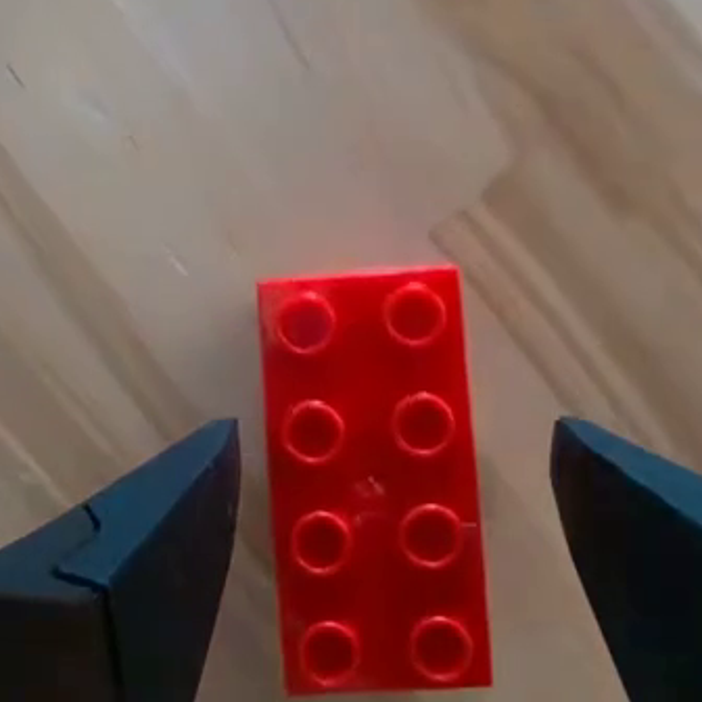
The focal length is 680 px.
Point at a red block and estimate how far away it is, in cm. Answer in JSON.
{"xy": [370, 439], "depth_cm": 9.8}
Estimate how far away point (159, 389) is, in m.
0.13
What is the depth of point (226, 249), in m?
0.13
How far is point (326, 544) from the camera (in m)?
0.10
